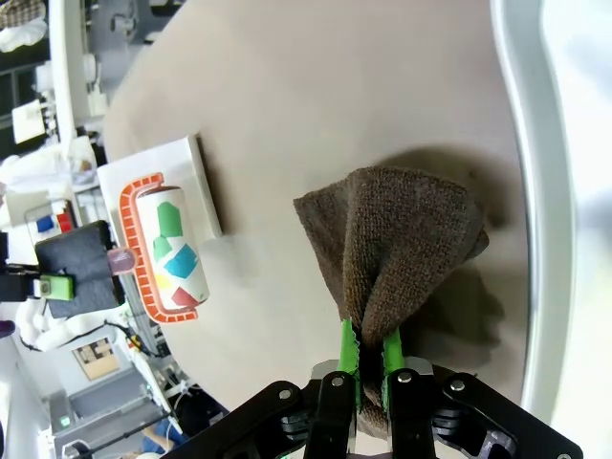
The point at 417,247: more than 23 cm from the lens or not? no
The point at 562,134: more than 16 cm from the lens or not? no
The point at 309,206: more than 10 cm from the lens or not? yes
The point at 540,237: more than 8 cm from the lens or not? yes
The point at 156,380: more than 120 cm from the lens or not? yes
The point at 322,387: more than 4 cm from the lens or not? yes
